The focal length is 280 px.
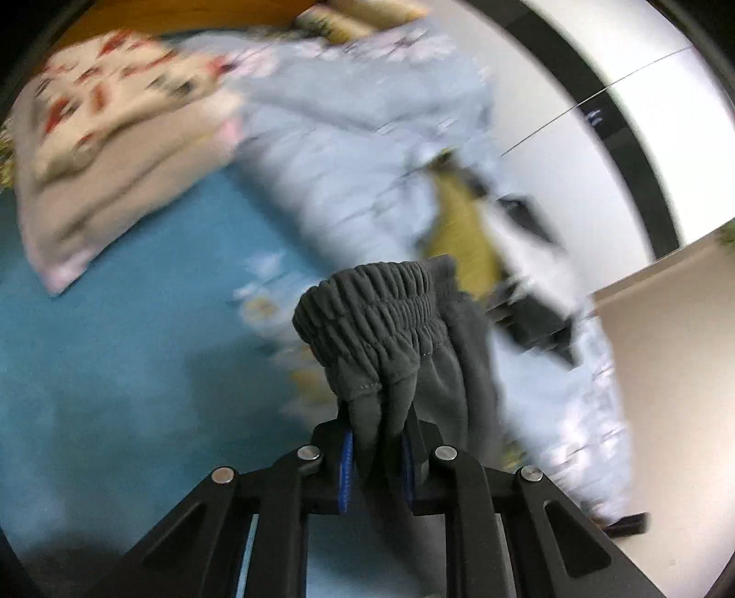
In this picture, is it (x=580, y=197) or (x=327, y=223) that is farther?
(x=580, y=197)

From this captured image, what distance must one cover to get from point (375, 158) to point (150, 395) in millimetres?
416

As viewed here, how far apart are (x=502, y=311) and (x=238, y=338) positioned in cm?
33.3

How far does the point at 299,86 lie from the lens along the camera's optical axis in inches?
10.94

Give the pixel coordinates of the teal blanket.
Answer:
(115, 345)

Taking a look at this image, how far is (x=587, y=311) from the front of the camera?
2.942 ft

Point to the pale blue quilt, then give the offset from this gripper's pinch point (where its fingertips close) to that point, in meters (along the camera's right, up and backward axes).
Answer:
(359,152), offset (-0.018, 0.279, -0.228)

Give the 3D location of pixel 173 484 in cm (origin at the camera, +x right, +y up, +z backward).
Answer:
(-15.1, -12.4, -15.1)

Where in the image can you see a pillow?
[106, 138]

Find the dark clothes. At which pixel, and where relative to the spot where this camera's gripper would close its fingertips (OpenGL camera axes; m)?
[538,318], offset (0.247, 0.041, -0.238)

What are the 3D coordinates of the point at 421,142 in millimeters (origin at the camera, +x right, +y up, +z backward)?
(109, 394, -528)

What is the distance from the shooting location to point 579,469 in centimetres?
43.6

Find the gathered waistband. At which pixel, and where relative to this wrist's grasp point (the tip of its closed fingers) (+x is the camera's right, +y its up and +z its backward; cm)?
[372, 299], offset (0.1, 4.2, 3.8)

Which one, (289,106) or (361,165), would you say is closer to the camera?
(289,106)

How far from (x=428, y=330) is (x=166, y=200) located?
0.241 metres

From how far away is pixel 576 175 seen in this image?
95.6 centimetres

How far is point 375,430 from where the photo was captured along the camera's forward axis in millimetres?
92

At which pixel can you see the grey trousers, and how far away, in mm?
(414, 359), 94 mm

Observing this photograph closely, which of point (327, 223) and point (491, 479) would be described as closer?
point (491, 479)

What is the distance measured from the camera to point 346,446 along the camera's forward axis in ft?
0.266

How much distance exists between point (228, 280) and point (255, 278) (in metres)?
0.028

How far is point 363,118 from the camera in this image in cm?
38.3

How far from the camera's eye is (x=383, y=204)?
1.105 ft
